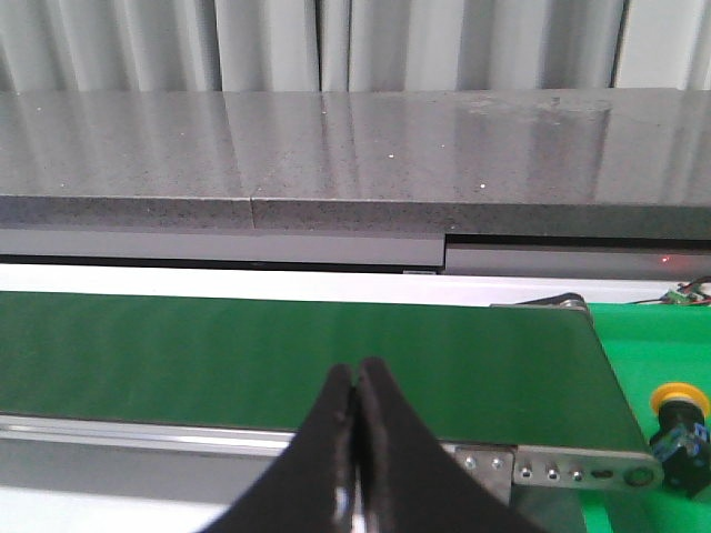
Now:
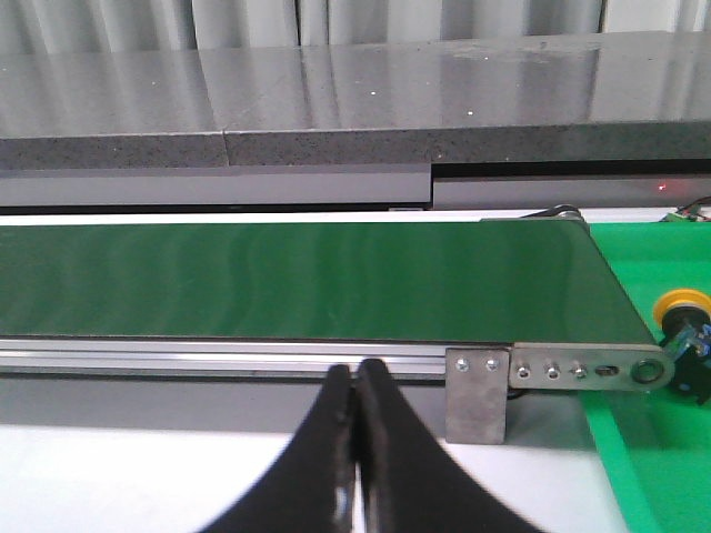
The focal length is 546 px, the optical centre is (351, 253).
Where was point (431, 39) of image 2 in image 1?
[448, 88]
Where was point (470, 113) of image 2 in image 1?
[482, 186]
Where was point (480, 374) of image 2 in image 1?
[486, 472]
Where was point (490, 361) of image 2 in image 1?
[496, 461]
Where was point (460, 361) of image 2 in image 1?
[468, 459]
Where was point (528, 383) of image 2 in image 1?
[530, 481]
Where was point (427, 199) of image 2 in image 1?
[439, 263]
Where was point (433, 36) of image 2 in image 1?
[450, 82]
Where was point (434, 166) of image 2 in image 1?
[448, 235]
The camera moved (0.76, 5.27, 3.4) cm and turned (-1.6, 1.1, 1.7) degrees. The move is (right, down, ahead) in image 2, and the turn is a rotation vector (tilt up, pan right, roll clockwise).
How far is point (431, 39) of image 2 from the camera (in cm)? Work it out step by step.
In image 1: (448, 88)
Lens distortion: small
With the camera's turn undone = (448, 88) rotated by (1.6, -1.1, -1.7) degrees = (433, 69)
Shift in y = 69 - 39 = 30 px
Pixels from centre = 69 - 253 = -184 px
Depth = (focal length × move down - pixels from centre × move ahead) / shift = (546 × 5.27 - (-184) × 3.4) / 30 = (2877.42 - (-625.6)) / 30 = 3503.02 / 30 = 116.8 cm
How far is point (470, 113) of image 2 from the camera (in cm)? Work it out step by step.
In image 1: (482, 186)
Lens distortion: small
With the camera's turn undone = (482, 186) rotated by (1.6, -1.1, -1.7) degrees = (469, 167)
Shift in y = 167 - 113 = 54 px
Pixels from centre = 167 - 253 = -86 px
Depth = (focal length × move down - pixels from centre × move ahead) / shift = (546 × 5.27 - (-86) × 3.4) / 54 = (2877.42 - (-292.4)) / 54 = 3169.82 / 54 = 58.7 cm
